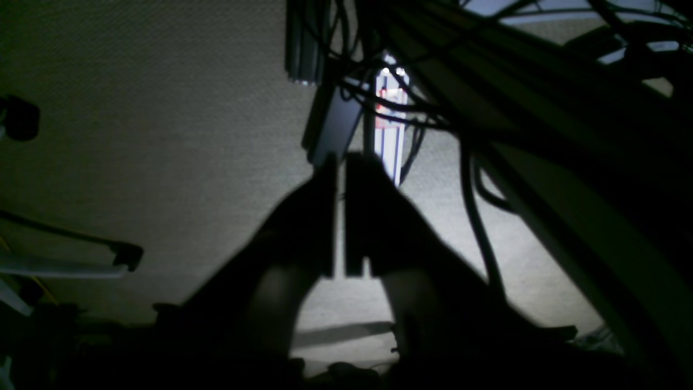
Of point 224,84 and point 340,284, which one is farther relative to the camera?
point 340,284

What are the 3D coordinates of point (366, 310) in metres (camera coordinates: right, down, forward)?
(0.055, 0.426, 1.122)

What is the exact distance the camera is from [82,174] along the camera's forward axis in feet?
2.21

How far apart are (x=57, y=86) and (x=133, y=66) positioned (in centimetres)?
16.0

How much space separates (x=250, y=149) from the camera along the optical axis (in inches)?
26.28

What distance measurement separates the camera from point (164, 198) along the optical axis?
0.74 metres

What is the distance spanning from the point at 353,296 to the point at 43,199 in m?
0.91

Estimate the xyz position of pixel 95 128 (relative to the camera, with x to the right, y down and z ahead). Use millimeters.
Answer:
(-534, -146, 605)

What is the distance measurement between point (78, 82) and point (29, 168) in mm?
282

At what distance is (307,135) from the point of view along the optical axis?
64.8 cm

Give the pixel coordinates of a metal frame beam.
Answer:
(569, 216)

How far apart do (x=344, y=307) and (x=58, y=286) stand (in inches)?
36.44

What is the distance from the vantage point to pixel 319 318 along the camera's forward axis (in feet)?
3.73

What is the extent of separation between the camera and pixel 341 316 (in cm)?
113.7

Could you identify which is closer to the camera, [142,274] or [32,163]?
[32,163]

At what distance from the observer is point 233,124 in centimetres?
62.4

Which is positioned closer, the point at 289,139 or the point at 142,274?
the point at 289,139

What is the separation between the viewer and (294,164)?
0.70 metres
